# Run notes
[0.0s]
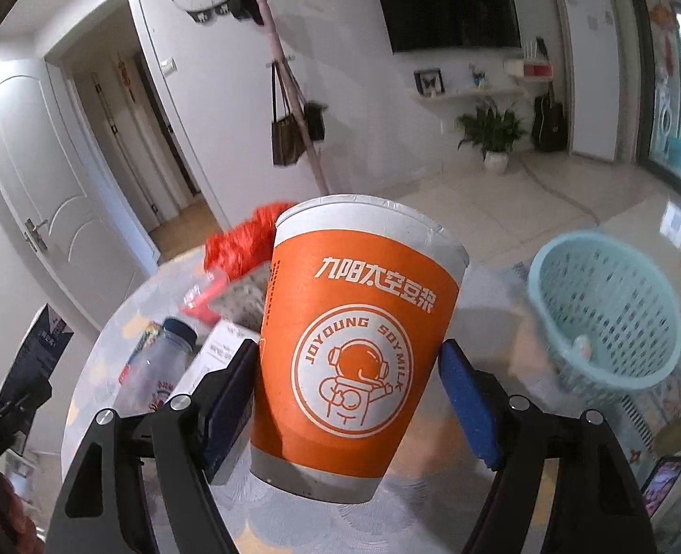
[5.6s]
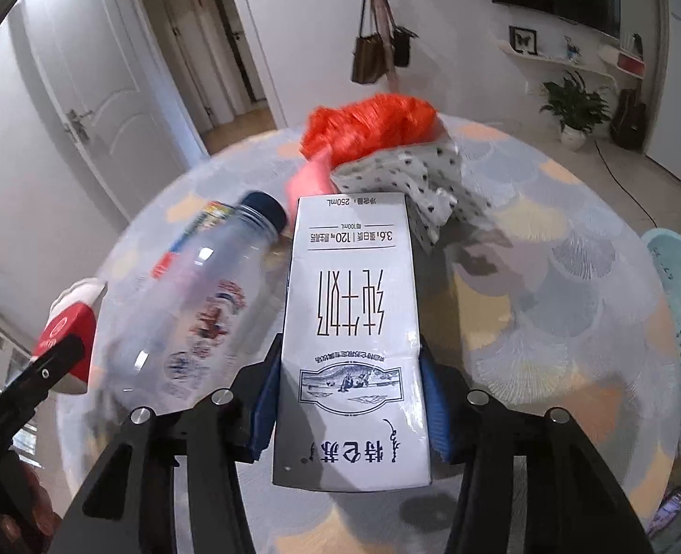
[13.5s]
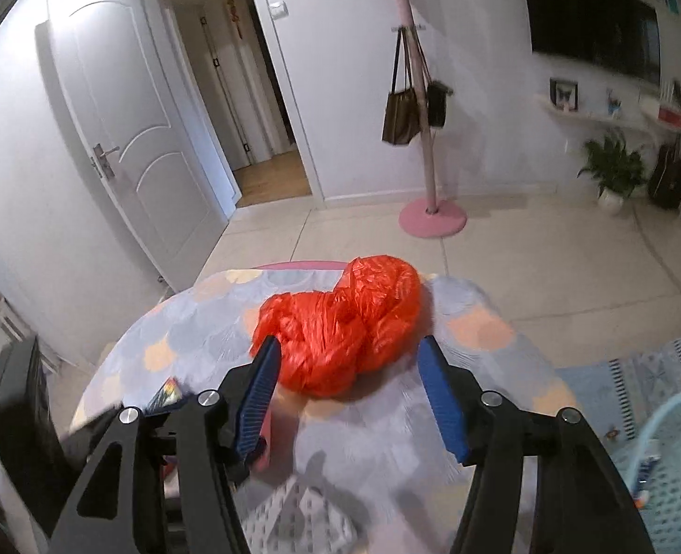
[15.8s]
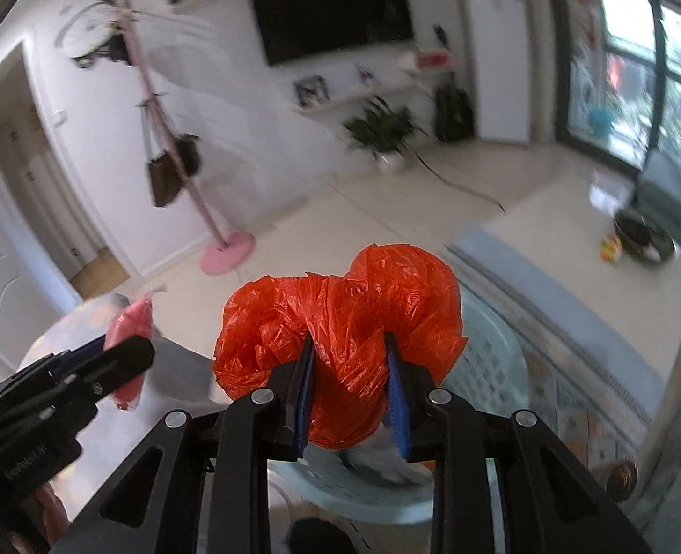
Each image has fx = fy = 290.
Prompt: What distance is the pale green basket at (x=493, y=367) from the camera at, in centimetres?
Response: 27.5

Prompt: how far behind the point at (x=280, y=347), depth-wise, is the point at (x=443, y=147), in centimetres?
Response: 196.3

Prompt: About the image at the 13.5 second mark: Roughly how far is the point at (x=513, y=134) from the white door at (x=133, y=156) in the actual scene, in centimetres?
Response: 208.9

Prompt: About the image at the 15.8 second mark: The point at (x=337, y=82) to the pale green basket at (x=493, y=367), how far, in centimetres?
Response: 186.9

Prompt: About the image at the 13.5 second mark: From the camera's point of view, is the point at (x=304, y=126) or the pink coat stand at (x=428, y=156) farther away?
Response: point at (x=304, y=126)

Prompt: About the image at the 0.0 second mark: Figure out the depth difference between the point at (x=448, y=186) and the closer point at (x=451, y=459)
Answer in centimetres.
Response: 163.3

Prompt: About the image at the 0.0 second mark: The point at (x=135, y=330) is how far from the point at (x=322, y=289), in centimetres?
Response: 36.7

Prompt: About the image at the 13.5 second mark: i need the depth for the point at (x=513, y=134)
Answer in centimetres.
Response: 126.9

